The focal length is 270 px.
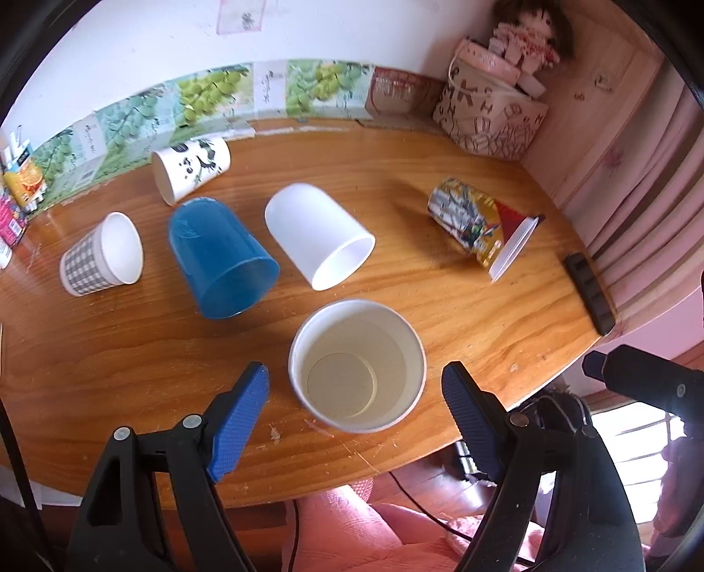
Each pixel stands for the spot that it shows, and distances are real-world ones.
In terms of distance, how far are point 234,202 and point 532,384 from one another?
0.385m

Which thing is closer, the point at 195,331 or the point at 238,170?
the point at 195,331

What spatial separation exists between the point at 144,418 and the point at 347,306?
0.193 metres

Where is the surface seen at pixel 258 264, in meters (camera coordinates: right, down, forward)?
(-0.068, -0.022, 0.187)

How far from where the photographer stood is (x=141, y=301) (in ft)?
0.658

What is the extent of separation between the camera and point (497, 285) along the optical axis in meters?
0.284

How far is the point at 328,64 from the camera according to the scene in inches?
13.22

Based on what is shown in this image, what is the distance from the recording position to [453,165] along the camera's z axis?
39.5cm

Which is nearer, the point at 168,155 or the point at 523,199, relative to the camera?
the point at 168,155

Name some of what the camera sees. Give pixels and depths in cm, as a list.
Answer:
- tan sleeve [357, 366]: 21.0 cm
- blue cup [220, 257]: 17.2 cm
- back wall [211, 94]: 31.8 cm
- patterned bag [488, 114]: 35.5 cm
- printed plastic cup [482, 224]: 24.3 cm
- white cup [319, 242]: 20.2 cm

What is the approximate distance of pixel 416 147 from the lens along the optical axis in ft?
1.308

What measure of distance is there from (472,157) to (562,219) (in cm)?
22.9

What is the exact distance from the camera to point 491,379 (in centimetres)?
22.8

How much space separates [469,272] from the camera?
11.20 inches

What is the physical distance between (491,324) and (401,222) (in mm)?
151

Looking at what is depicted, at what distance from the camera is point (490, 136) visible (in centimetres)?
40.3

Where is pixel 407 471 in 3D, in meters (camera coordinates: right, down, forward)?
(0.197, 0.631, 0.806)

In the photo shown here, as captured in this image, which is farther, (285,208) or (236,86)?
(236,86)
